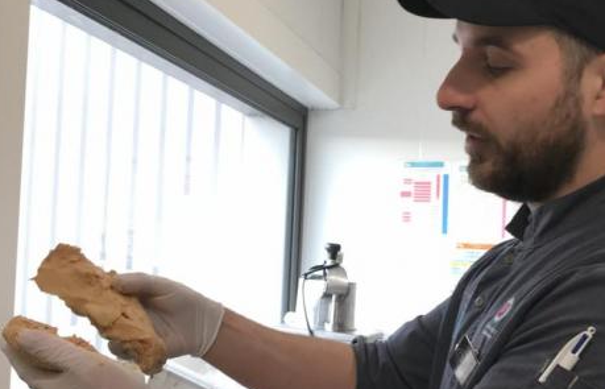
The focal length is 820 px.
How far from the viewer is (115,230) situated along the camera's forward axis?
2.27 m

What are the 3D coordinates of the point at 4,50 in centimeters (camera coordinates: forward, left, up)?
(139, 48, 23)

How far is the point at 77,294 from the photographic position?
1150 mm

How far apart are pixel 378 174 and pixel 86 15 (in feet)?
5.57

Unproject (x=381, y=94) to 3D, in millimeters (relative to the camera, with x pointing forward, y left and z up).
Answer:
(3467, -333, 421)

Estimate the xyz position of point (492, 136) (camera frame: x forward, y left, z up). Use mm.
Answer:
(1096, -255, 78)

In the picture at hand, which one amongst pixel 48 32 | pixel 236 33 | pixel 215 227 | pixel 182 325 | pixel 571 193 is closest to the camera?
pixel 571 193

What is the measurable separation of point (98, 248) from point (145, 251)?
24 centimetres

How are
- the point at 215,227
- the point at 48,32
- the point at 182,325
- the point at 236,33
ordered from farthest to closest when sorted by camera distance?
the point at 215,227
the point at 236,33
the point at 48,32
the point at 182,325

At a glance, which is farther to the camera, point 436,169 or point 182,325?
point 436,169

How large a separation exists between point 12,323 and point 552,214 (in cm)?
73

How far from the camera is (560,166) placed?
109cm

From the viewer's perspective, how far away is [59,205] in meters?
2.05

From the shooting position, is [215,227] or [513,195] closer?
[513,195]

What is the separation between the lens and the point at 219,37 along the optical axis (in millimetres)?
2492

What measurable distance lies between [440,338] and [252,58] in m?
1.59

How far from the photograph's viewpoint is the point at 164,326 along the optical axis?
1330 mm

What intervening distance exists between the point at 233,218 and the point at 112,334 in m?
2.04

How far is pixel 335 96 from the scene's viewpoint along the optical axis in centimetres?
342

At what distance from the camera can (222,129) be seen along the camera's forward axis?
3.05 meters

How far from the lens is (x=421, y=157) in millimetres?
3405

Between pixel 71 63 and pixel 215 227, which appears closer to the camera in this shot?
pixel 71 63

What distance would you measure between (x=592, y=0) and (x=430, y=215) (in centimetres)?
237
